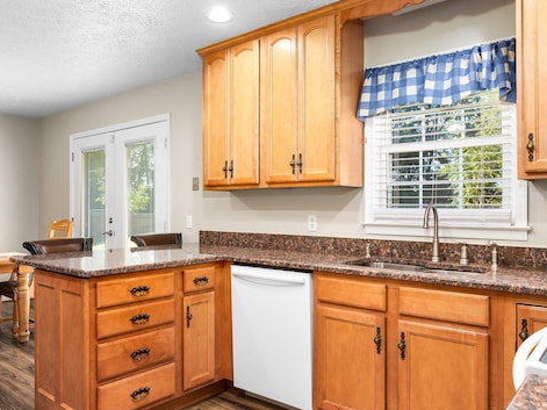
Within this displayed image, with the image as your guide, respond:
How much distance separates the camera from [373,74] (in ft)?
9.57

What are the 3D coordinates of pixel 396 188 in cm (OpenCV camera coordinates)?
(78, -10, 291)

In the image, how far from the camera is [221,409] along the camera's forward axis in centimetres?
274

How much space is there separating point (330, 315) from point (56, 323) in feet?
4.65

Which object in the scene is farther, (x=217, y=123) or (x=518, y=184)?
(x=217, y=123)

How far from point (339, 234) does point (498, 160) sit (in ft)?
3.47

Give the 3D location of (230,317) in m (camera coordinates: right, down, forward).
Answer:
(-0.27, 0.71, 2.87)

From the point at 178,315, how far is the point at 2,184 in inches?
170

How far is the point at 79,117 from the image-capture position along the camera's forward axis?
533 centimetres

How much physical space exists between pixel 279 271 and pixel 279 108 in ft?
3.61

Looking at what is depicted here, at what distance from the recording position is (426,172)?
9.18 feet

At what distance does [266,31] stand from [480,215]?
179 centimetres

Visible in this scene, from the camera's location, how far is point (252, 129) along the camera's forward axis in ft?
10.4

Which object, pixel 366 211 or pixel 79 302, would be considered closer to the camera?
pixel 79 302

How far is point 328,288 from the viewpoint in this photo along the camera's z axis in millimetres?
2428

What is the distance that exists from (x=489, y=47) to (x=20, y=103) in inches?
191

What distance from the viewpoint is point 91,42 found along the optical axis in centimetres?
330

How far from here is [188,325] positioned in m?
2.67

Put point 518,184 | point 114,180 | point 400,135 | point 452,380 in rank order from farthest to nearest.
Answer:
point 114,180
point 400,135
point 518,184
point 452,380

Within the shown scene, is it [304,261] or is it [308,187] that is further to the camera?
[308,187]

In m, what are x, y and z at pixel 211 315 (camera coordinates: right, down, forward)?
(-0.38, 0.69, 2.83)

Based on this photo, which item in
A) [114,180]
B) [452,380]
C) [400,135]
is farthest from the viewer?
[114,180]

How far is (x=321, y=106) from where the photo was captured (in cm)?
284
